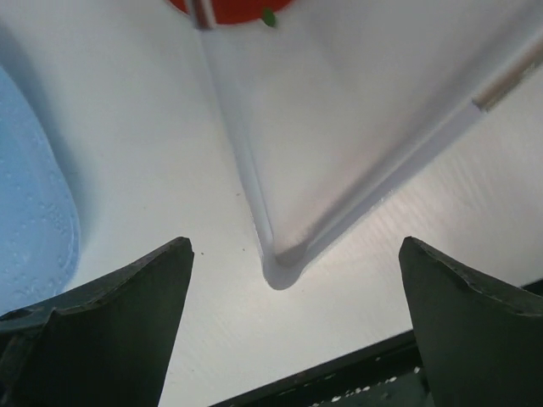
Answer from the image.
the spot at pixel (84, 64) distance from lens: 21.7 centimetres.
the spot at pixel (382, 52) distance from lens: 17.8 centimetres.
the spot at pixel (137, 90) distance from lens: 21.6 centimetres.
